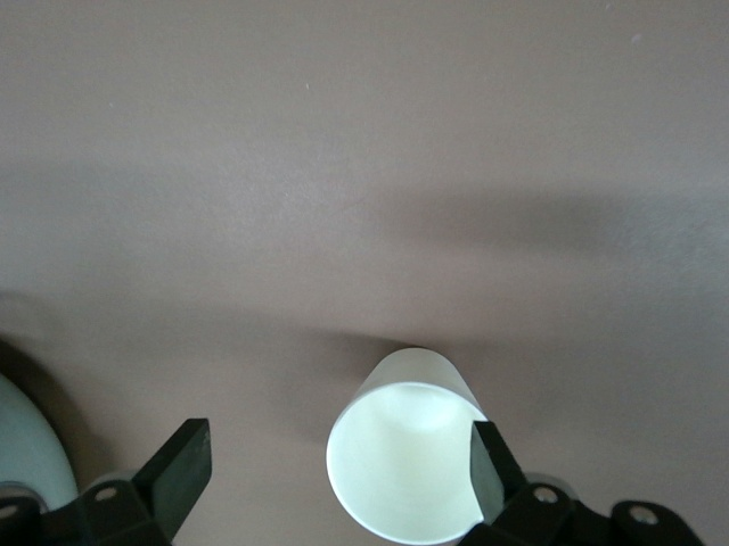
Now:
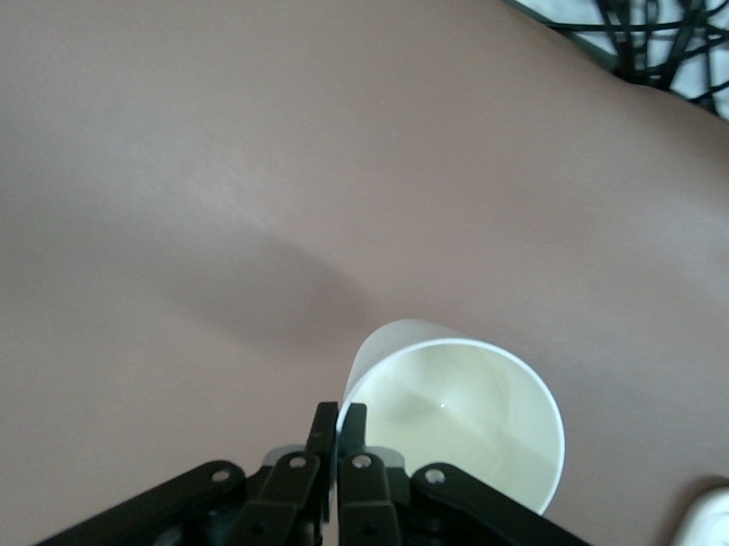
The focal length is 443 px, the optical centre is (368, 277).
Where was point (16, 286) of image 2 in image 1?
[279, 375]
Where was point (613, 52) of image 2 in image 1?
out of view
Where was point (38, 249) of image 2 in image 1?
[285, 331]
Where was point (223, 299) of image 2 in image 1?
[497, 312]
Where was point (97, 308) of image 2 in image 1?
[366, 370]
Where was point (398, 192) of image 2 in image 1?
[666, 108]
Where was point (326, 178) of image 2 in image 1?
[568, 128]
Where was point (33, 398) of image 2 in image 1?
hidden
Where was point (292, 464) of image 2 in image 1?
on the gripper
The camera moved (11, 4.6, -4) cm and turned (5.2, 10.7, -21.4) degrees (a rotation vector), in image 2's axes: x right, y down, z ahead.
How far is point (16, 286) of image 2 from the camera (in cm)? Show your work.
Same point in image 1: (279, 375)
Lens distortion: small
Without the rotation = (279, 375) rotated by (-5.2, -10.7, 21.4) degrees = (146, 366)
Disparity in x = 146 - 16 = 130 px
Pixels from centre = 146 - 368 = -222 px
Depth = (focal length × move right - pixels from centre × move ahead) / disparity = (443 × 11 - (-222) × (-4)) / 130 = (4873 - 888) / 130 = 3985 / 130 = 30.7 cm
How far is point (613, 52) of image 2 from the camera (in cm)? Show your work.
Same point in image 1: out of view, so can't triangulate
Depth by eye ≈ 30.6 cm
